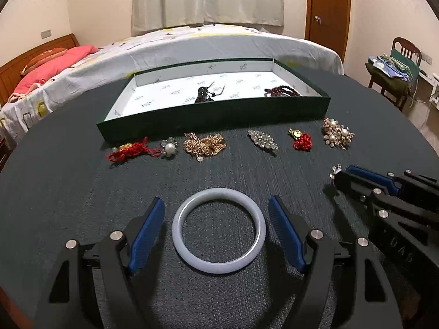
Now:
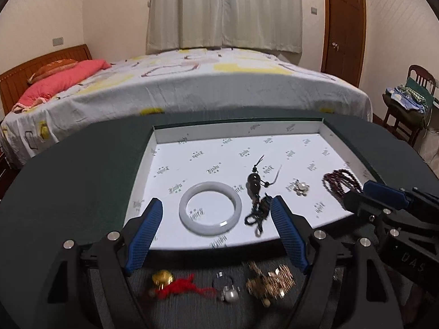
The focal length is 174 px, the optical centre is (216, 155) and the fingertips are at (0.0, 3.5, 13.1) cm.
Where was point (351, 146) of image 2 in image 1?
[299, 76]
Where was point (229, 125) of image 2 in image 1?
[191, 67]
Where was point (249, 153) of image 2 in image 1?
[204, 82]
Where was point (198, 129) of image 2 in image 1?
[168, 71]
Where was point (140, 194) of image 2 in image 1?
[120, 109]
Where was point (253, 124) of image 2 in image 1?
[210, 64]
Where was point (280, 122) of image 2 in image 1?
[232, 62]
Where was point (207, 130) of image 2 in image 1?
[174, 71]
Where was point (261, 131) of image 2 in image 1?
[217, 70]
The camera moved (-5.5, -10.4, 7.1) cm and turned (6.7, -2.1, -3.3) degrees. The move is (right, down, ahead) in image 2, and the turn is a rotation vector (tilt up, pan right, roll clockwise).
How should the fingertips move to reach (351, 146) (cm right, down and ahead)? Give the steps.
In image 1: (299, 76)
Lens distortion: too large to triangulate
Estimated depth ≈ 22.8 cm
Right of the camera ≈ 22.7 cm
Down from the camera ≈ -1.4 cm
From the fingertips = (right, down, depth) − fingertips = (22.7, -1.4, 22.8) − (0.0, 3.5, 13.1) = (22.7, -4.9, 9.7) cm
Between the fingers? no
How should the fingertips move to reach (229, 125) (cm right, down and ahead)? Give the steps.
In image 1: (191, 67)
Lens distortion: too large to triangulate
Estimated depth ≈ 29.4 cm
Right of the camera = (x − centre x) × depth / focal length = (229 − 216) × 29.4 / 174 = 2.2 cm
Down from the camera = (y − centre y) × depth / focal length = (125 − 155) × 29.4 / 174 = -5.1 cm
From the fingertips = (right, down, depth) − fingertips = (2.2, -5.1, 29.4) − (0.0, 3.5, 13.1) = (2.2, -8.6, 16.3) cm
Between the fingers? no
